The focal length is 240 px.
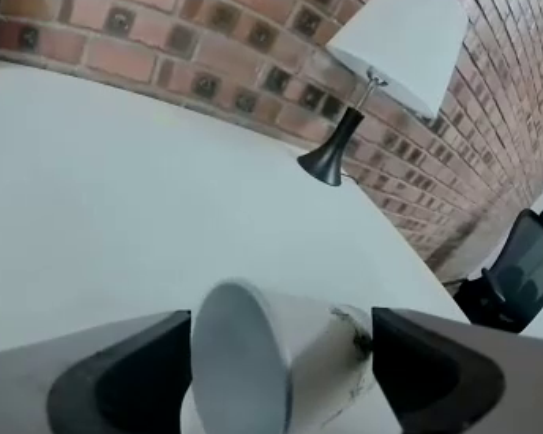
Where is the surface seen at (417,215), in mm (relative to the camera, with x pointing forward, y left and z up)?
(900, -609, 1)

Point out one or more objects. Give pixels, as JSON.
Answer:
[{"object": "white cup", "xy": [277, 370]}]

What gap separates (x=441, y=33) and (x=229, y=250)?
390mm

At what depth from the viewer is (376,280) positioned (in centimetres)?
25.0

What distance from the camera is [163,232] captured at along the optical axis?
6.67 inches

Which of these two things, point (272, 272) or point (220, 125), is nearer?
point (272, 272)

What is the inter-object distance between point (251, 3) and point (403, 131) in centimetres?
49.3

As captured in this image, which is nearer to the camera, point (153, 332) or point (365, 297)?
point (153, 332)

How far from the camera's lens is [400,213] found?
842mm

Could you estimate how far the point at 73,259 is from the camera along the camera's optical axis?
11.8 cm

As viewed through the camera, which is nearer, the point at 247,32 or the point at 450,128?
the point at 247,32

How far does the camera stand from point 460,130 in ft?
2.097

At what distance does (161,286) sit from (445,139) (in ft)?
2.848

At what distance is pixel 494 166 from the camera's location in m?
0.883

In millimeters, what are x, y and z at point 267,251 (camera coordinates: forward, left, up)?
(207, 4, -30)

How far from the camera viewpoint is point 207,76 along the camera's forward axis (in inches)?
14.46

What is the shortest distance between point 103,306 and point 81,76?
402 millimetres

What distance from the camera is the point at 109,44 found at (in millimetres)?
282
